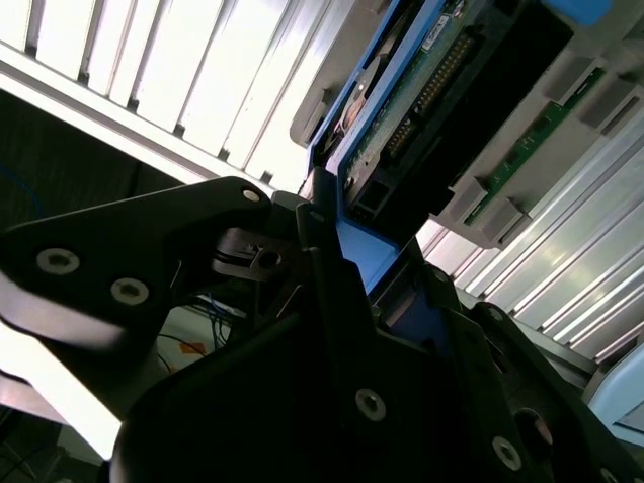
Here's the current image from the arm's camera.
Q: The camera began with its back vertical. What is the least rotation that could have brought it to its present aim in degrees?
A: 59
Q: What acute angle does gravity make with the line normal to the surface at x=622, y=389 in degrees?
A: 2
